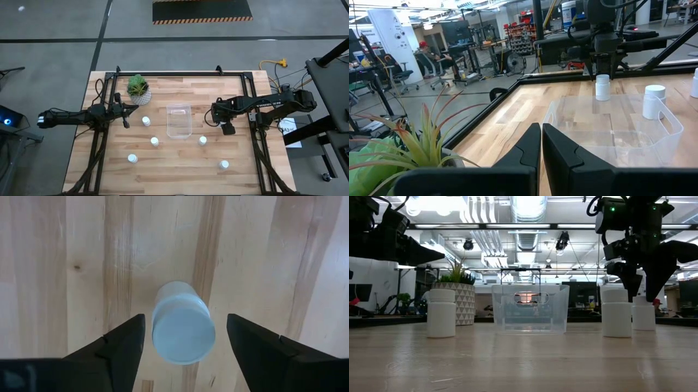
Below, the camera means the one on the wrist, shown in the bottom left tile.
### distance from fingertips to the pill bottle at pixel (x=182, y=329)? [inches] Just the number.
0.6

